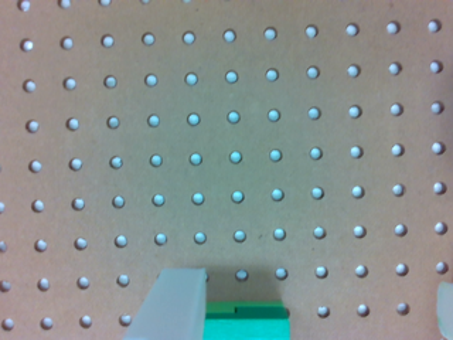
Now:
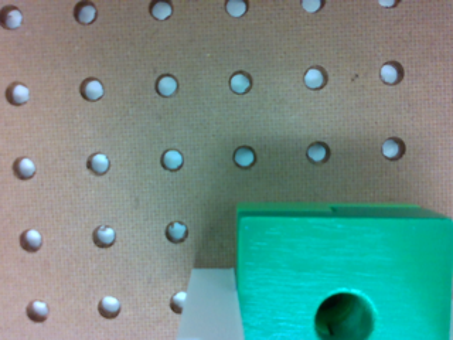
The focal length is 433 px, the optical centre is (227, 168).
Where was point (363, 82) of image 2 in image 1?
[264, 239]
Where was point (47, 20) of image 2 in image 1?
[98, 206]
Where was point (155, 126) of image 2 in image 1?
[154, 261]
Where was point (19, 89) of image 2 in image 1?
[82, 241]
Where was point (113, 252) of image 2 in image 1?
[130, 329]
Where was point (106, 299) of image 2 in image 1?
out of view
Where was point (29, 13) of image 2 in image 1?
[89, 202]
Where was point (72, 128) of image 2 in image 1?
[110, 261]
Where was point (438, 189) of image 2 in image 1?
[305, 296]
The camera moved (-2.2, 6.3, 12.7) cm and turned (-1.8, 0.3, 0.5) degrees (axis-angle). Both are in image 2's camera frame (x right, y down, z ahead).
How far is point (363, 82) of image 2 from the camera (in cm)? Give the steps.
Match in image 1: (264, 239)
Lens distortion: small
With the camera's turn undone = (264, 239) rotated by (1.8, -0.3, -0.5) degrees = (262, 225)
Shift in y = 225 − 82 = 143 px
Pixels from centre = 225 − 168 = 57 px
Depth = (focal length × move down − pixels from centre × move ahead) / shift = (433 × 6.3 − 57 × 12.7) / 143 = (2727.9 − 723.9) / 143 = 2004 / 143 = 14.0 cm
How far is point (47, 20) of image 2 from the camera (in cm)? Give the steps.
Match in image 1: (98, 206)
Lens distortion: small
With the camera's turn undone = (98, 206) rotated by (1.8, -0.3, -0.5) degrees = (96, 194)
Shift in y = 194 − 20 = 174 px
Pixels from centre = 194 − 168 = 26 px
Depth = (focal length × move down − pixels from centre × move ahead) / shift = (433 × 6.3 − 26 × 12.7) / 174 = (2727.9 − 330.2) / 174 = 2397.7 / 174 = 13.8 cm
